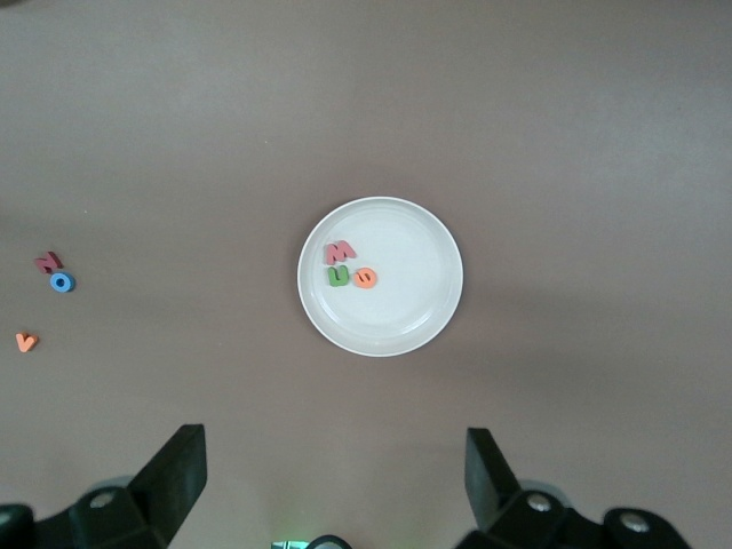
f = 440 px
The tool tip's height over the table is 39.5 centimetres.
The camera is 54.0 centimetres above the table.
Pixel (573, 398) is 0.0 centimetres above the table.
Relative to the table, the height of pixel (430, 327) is 1.6 centimetres.
